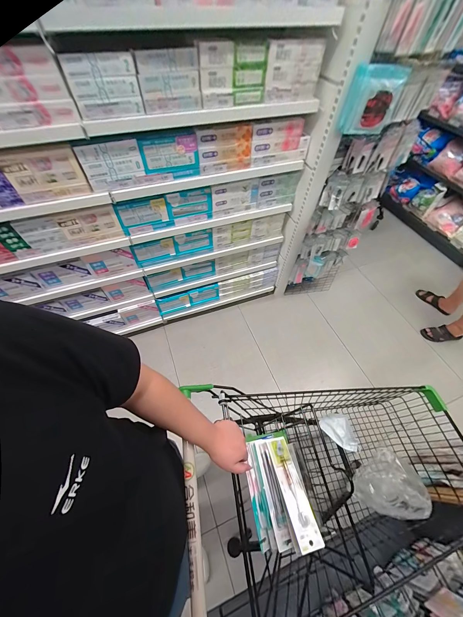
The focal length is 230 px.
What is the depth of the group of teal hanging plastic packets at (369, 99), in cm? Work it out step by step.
Opposite edges: (386, 63), (359, 134)
Physical size ≈ 28.5 cm
Apparent size = sqrt((386 - 359)^2 + (134 - 63)^2) = 76 px
Depth = focal length * physical size / apparent size = 230 * 28.5 / 76 = 86.2 cm
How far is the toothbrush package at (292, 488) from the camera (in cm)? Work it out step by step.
Opposite edges: (273, 438), (313, 551)
Physical size ≈ 31.1 cm
Apparent size = sqrt((313 - 273)^2 + (551 - 438)^2) = 120 px
Depth = focal length * physical size / apparent size = 230 * 31.1 / 120 = 59.6 cm
